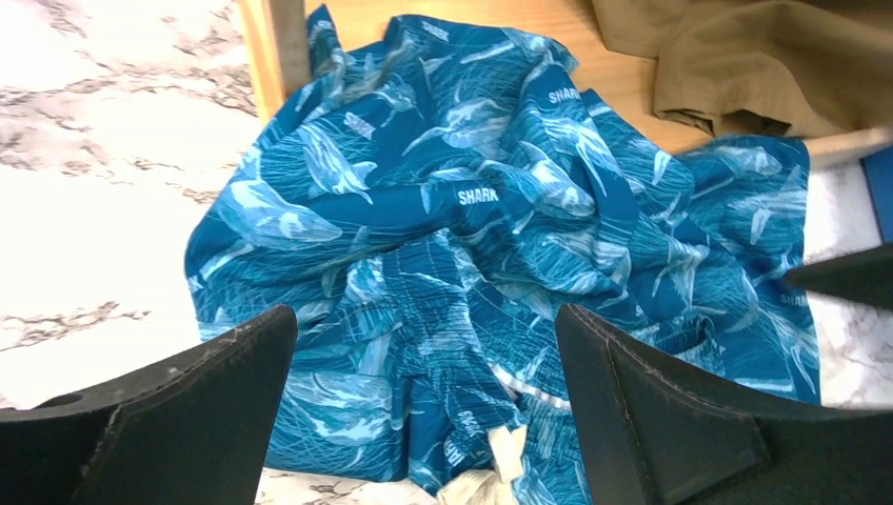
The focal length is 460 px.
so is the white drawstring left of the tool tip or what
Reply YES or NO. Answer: NO
